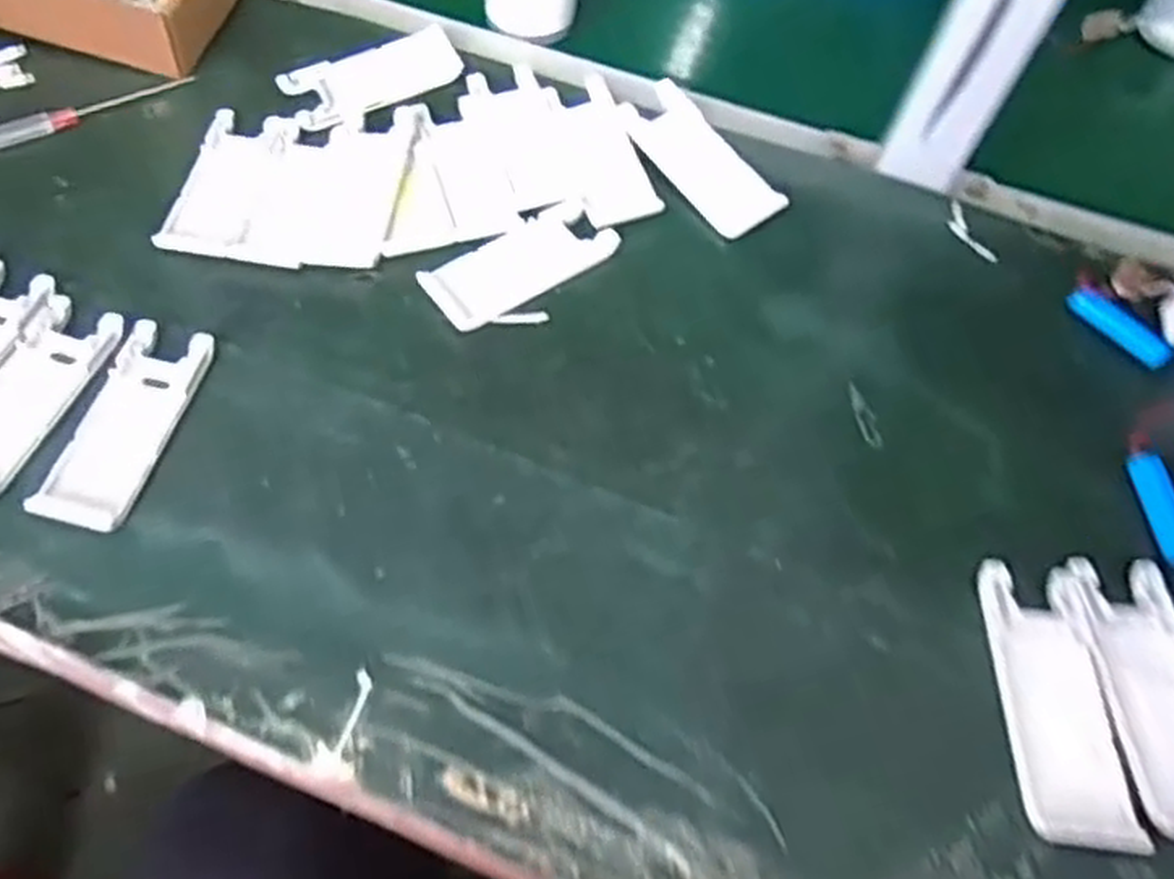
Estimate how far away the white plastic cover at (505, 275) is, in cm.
51.4
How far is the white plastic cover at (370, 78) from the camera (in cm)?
58.5
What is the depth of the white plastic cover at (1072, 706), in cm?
38.9
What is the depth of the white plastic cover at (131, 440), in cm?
44.2
